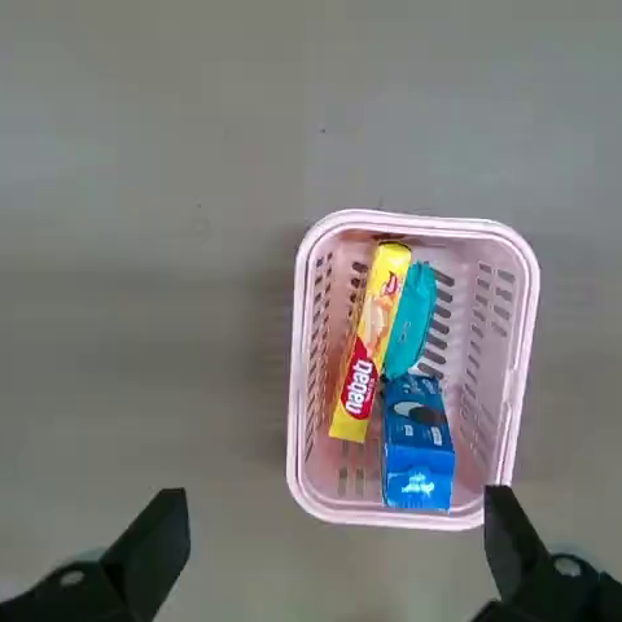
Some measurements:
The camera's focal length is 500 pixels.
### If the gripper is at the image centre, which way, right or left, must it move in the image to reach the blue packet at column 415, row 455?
Right

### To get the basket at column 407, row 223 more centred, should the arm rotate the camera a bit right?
Yes

